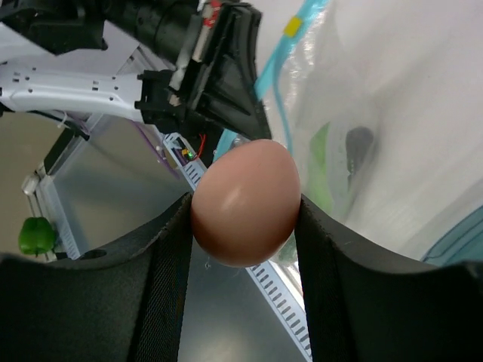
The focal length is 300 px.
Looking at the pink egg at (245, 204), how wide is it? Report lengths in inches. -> 1.8 in
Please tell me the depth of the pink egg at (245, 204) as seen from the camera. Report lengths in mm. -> 117 mm
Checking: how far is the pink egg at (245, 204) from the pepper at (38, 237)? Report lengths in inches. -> 28.8 in
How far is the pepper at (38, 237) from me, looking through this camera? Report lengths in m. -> 0.665 m
